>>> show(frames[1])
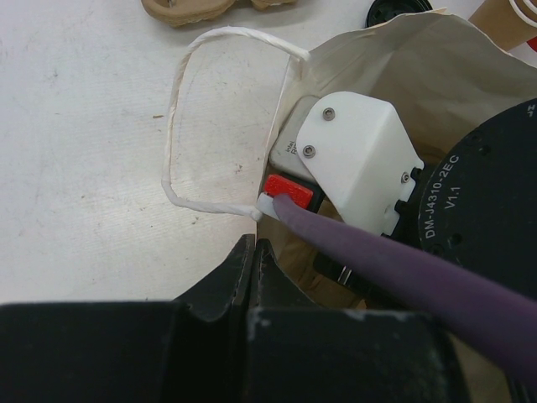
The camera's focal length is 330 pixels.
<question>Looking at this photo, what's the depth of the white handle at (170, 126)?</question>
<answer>38.0 cm</answer>
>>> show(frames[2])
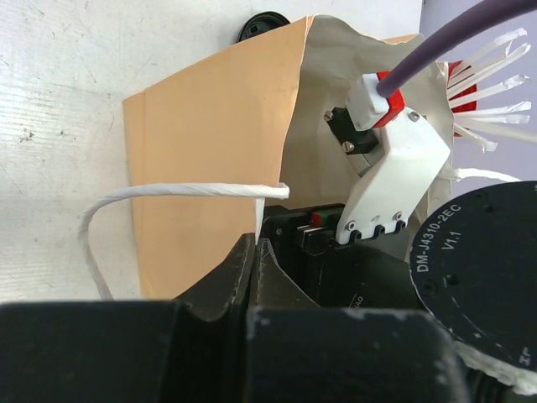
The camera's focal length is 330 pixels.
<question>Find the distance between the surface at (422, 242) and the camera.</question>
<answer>9.8 cm</answer>
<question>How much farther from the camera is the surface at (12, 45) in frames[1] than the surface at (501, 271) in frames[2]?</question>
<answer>28.8 cm</answer>
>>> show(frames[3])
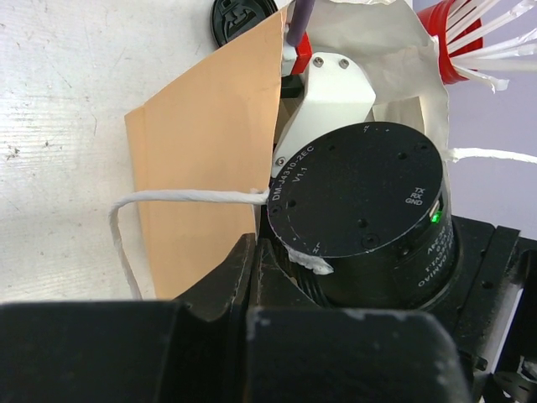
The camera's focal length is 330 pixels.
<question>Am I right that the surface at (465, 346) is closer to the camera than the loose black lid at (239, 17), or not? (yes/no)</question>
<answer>Yes</answer>
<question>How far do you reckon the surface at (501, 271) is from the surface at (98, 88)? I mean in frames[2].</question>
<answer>34.5 cm</answer>
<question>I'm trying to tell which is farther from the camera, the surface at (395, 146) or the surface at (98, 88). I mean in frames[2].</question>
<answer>The surface at (98, 88)</answer>
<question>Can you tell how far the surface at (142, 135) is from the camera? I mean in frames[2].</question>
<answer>29.3 cm</answer>
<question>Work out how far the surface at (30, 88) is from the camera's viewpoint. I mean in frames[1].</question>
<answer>36.8 cm</answer>
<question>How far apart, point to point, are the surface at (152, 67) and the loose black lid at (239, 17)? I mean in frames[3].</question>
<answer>12.2 cm</answer>
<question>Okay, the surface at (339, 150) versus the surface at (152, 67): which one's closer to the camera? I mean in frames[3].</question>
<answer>The surface at (339, 150)</answer>
